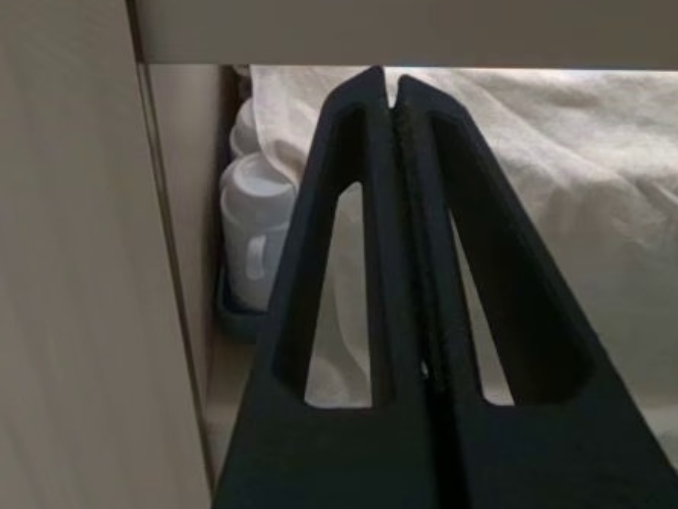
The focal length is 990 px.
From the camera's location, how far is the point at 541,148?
82.1 cm

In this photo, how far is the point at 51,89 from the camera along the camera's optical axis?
21.67 inches

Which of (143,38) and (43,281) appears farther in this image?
(43,281)

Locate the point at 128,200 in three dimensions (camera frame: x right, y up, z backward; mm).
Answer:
(-133, 35, -622)

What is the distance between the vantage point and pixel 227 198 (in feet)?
2.65

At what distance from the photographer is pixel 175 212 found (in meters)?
0.67

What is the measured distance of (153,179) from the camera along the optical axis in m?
0.61

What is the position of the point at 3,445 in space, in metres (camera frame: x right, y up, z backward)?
(-0.288, -0.163, -0.862)

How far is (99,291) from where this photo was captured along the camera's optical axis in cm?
69.5

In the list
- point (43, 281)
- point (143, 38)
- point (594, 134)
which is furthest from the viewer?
point (594, 134)

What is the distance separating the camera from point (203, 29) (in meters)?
0.54

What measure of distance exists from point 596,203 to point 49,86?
0.46 metres

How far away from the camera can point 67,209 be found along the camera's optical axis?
0.63 metres

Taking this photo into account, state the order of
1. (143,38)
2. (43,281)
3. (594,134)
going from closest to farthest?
(143,38) < (43,281) < (594,134)

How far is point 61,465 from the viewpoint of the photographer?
887 millimetres

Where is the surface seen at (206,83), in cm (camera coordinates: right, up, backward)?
(-10.6, 13.8, -78.3)

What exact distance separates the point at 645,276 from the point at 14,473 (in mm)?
575

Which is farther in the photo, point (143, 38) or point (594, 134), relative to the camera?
point (594, 134)

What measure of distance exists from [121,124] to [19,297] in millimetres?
196

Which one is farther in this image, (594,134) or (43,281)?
(594,134)

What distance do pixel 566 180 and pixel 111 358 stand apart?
386 millimetres

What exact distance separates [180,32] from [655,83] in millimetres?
456

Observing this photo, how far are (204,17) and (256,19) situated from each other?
0.03 m
